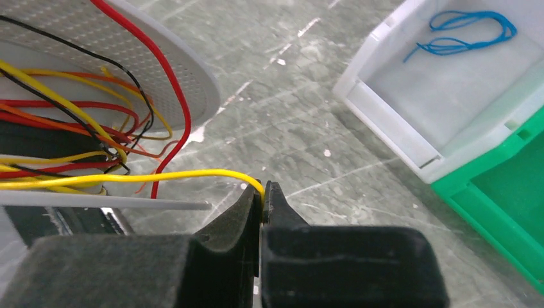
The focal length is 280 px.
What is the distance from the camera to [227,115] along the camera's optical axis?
0.313 meters

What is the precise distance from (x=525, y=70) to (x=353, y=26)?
6.51 inches

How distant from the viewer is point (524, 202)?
9.81 inches

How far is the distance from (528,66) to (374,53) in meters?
0.158

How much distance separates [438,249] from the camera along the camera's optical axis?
0.848 ft

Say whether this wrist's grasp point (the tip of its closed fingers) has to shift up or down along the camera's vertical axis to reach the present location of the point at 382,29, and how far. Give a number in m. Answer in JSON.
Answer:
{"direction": "up", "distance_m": 0.113}

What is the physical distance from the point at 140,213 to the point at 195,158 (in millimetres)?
91

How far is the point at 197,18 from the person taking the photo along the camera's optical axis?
1.096ft

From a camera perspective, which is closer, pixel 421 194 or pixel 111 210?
pixel 421 194

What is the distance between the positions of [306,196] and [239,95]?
13.4 cm

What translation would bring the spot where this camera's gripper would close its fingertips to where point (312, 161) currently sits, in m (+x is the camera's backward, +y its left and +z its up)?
(-0.140, -0.043, 0.010)

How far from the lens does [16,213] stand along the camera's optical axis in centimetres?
34.8

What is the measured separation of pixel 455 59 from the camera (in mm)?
271

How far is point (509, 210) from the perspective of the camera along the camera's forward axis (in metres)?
0.250

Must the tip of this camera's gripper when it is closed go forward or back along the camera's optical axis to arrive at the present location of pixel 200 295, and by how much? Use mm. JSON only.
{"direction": "back", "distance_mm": 109}

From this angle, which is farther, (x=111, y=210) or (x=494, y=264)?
(x=111, y=210)

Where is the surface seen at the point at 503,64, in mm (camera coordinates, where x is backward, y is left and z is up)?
(-262, -216, 84)

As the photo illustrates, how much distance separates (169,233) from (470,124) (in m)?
0.330

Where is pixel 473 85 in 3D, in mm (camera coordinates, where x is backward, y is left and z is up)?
(-266, -190, 65)

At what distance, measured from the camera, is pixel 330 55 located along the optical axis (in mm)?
298

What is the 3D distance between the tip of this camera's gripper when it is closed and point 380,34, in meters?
0.152

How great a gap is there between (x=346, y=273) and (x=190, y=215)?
0.990ft

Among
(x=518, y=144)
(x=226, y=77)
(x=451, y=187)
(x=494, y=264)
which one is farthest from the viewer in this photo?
(x=226, y=77)

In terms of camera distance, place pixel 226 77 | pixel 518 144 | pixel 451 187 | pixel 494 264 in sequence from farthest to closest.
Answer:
pixel 226 77 > pixel 494 264 > pixel 451 187 > pixel 518 144

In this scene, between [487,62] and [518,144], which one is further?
[487,62]

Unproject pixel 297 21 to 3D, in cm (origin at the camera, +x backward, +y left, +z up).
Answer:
(-30.9, -2.3, 14.6)

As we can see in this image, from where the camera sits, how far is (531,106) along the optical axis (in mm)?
187
